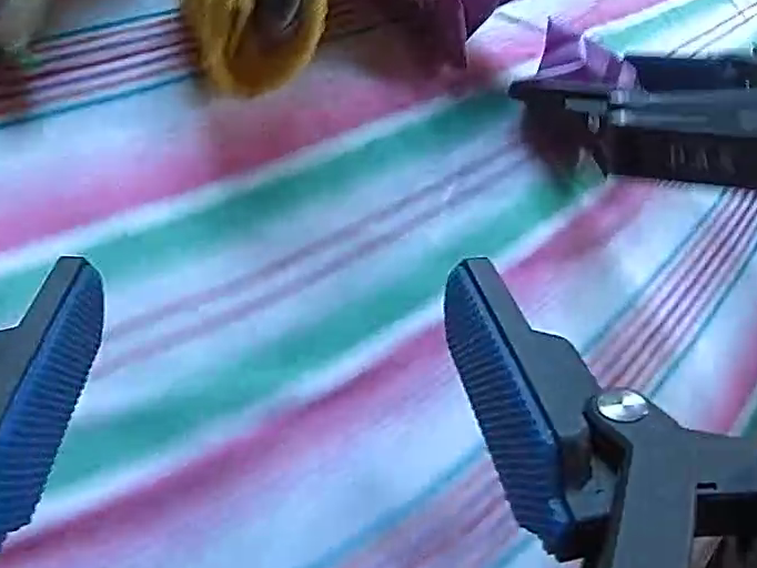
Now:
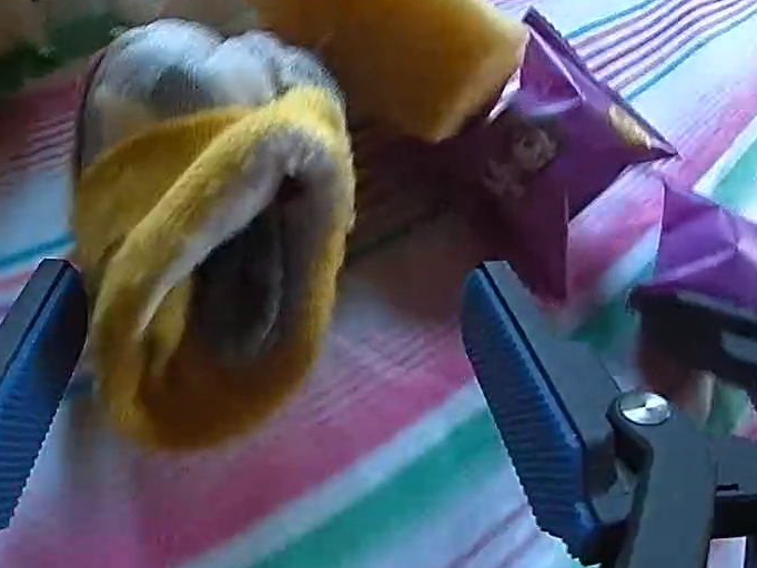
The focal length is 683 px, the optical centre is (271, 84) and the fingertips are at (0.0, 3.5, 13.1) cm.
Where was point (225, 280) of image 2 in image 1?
out of view
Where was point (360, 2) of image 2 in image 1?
out of view
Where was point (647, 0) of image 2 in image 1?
out of view
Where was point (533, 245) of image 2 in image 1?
[440, 31]
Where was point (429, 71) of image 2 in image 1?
out of view
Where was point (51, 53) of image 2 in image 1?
out of view
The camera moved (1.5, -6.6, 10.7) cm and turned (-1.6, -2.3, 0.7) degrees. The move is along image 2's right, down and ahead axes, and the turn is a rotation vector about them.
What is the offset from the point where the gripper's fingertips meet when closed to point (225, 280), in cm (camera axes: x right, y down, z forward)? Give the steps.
Same point in image 1: out of view, so can't triangulate
Depth by eye: about 10.4 cm
Right of the camera = (x - centre x) * depth / focal length = (225 - 271) * 10.4 / 683 = -0.7 cm
Down from the camera = (y - centre y) * depth / focal length = (280 - 84) * 10.4 / 683 = 3.0 cm
Offset = (right, down, depth) - fingertips = (-0.7, 3.0, 10.4) - (0.0, 3.5, 13.1) = (-0.7, -0.5, -2.7) cm
Between the fingers? maybe
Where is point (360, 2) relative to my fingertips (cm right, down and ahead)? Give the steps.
Same point in image 1: out of view, so can't triangulate
Depth by eye: about 14.2 cm
Right of the camera = (x - centre x) * depth / focal length = (360 - 271) * 14.2 / 683 = 1.9 cm
Down from the camera = (y - centre y) * depth / focal length = (2 - 84) * 14.2 / 683 = -1.7 cm
Offset = (right, down, depth) - fingertips = (1.9, -1.7, 14.2) - (0.0, 3.5, 13.1) = (1.9, -5.2, 1.1) cm
Between the fingers? no
